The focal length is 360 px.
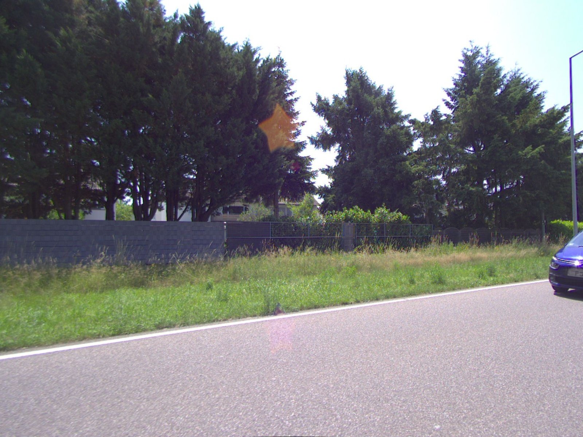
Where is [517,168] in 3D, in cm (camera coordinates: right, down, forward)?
(1692, -357, 2677)

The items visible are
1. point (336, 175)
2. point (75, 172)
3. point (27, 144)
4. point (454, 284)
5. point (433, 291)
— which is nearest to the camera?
point (433, 291)

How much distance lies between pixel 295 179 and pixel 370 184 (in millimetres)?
8373

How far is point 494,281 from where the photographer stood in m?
9.61

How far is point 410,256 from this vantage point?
46.5ft

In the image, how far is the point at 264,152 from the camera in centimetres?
1598

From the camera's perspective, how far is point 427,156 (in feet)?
100

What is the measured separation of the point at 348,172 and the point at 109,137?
22815 mm

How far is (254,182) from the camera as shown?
16240mm

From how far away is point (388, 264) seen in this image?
1286 centimetres

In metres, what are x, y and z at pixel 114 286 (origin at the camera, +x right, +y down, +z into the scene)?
(-4.09, 1.50, 8.34)

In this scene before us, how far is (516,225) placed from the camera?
30.7 m

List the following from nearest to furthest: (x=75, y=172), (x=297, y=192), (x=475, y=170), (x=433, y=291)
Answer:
1. (x=433, y=291)
2. (x=75, y=172)
3. (x=297, y=192)
4. (x=475, y=170)

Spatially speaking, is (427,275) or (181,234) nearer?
(427,275)

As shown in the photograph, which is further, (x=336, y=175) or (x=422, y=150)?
(x=336, y=175)

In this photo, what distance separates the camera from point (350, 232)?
70.7ft

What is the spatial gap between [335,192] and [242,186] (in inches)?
639

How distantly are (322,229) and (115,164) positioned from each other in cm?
1129

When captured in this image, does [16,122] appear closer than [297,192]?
Yes

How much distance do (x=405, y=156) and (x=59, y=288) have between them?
25.3m

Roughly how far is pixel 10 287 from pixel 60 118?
6461 millimetres

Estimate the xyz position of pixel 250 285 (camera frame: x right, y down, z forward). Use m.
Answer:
(-0.95, 1.49, 8.28)

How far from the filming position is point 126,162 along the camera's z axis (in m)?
12.9
